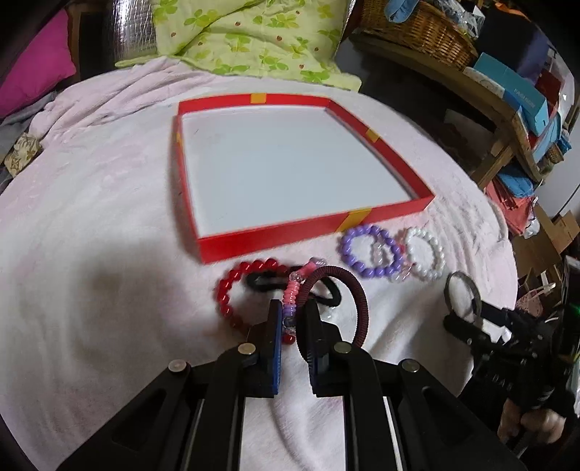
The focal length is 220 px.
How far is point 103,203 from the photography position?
0.525 feet

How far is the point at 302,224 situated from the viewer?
15.6 cm

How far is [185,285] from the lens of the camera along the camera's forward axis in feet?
0.47

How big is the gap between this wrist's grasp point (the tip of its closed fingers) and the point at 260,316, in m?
0.02

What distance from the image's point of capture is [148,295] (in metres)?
0.13

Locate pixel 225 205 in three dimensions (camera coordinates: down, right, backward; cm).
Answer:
(-3.7, -5.5, -18.1)

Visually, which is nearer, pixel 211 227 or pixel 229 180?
pixel 211 227

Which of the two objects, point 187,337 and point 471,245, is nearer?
point 187,337

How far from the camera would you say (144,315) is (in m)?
0.12

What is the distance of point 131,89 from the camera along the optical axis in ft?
0.92

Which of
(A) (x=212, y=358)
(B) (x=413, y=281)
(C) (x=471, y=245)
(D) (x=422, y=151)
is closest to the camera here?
(A) (x=212, y=358)

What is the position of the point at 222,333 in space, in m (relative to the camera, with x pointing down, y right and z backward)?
(0.054, -0.043, -0.130)

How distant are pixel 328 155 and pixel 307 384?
0.25 m

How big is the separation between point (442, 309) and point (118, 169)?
378 millimetres

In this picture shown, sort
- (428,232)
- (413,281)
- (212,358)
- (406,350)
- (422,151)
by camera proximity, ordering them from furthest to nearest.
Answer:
(422,151), (428,232), (413,281), (406,350), (212,358)

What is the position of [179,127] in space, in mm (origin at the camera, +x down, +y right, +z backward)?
(-144, -131, -212)

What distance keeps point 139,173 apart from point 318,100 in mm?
315

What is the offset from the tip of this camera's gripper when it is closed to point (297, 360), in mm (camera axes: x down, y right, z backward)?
(37, 5, -1)

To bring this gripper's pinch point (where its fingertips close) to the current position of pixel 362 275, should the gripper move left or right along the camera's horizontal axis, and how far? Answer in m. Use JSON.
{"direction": "right", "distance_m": 0.059}

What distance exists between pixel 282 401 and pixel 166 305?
0.325 ft

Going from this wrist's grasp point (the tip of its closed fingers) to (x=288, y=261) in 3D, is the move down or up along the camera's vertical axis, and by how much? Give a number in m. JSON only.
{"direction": "up", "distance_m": 0.025}

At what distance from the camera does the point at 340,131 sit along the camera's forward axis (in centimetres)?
31.0

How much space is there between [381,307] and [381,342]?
2.9 centimetres

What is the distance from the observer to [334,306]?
15.4cm

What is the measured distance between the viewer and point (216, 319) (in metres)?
0.13

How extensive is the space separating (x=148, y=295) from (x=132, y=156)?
0.19 m

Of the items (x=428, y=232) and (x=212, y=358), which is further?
(x=428, y=232)
